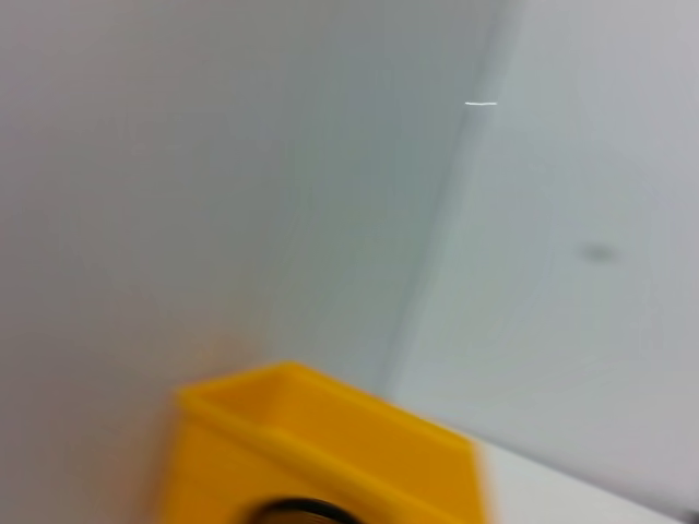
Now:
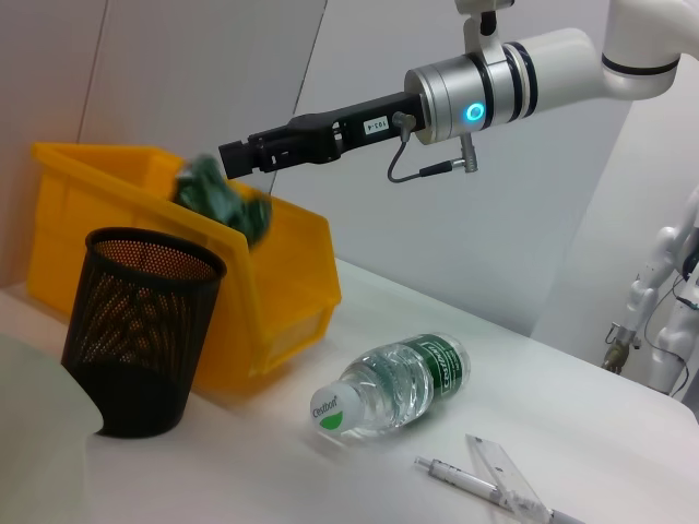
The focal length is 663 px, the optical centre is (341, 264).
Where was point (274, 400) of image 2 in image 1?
out of view
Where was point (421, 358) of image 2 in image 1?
out of view
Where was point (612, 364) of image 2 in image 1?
out of view
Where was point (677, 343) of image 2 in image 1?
out of view
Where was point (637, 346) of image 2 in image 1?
out of view
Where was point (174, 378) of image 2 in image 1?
out of view
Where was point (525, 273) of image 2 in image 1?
[647, 441]
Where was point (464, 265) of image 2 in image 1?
[576, 433]
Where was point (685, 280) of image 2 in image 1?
out of view
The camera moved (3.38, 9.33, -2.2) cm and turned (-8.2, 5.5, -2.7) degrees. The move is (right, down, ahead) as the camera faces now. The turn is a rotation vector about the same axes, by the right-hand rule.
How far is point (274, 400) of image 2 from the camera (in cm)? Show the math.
Same point in image 1: out of view, so can't triangulate
Depth by eye ≈ 48.7 cm
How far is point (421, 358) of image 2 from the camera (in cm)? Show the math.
Same point in image 1: out of view, so can't triangulate
Depth by eye ≈ 50.1 cm
